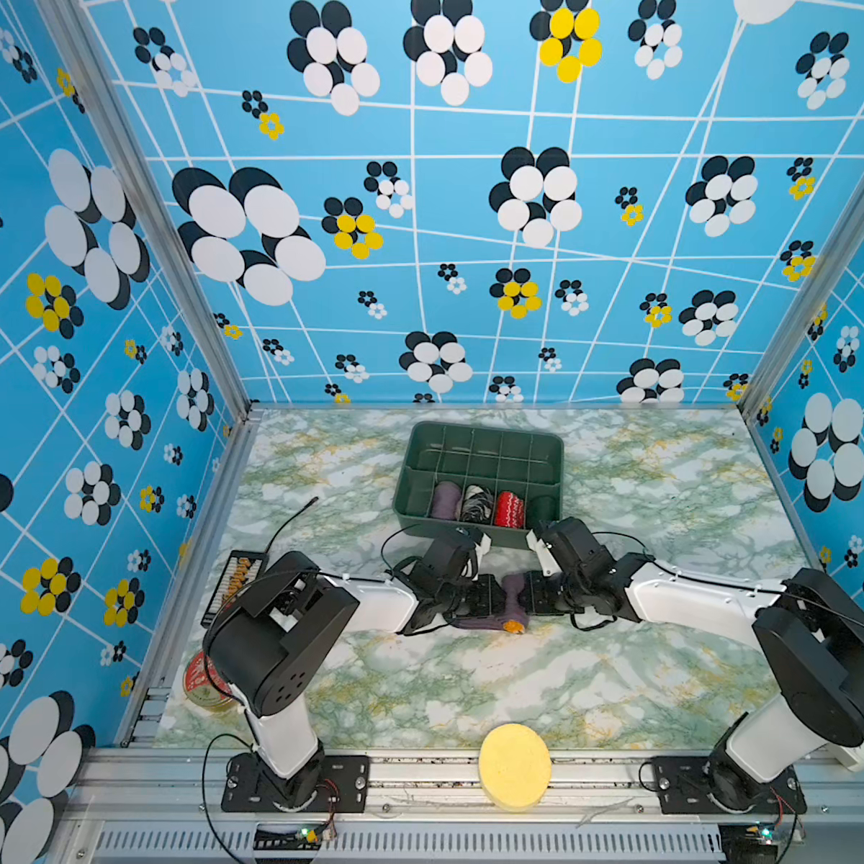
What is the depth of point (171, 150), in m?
0.84
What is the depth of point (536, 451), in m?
1.06
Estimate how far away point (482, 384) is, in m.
1.22
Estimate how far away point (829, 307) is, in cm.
99.9
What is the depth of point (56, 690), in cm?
72.4
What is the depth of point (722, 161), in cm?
85.6
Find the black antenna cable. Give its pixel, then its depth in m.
(313, 500), 1.064 m
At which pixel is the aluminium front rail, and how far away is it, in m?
(165, 806), 0.736 m
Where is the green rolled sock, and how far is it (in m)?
(541, 507), 0.987 m
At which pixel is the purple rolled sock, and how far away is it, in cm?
(447, 494), 99.8 cm
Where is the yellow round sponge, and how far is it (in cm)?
(515, 765), 73.7 cm
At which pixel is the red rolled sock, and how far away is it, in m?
(510, 507), 0.984 m
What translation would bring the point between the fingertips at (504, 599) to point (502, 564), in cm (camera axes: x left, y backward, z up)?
-0.1, -5.8, 4.8
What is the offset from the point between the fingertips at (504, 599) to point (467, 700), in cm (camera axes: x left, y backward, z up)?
6.5, 8.9, -13.4
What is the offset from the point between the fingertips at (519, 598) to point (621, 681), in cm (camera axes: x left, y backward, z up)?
-15.6, 5.9, -11.5
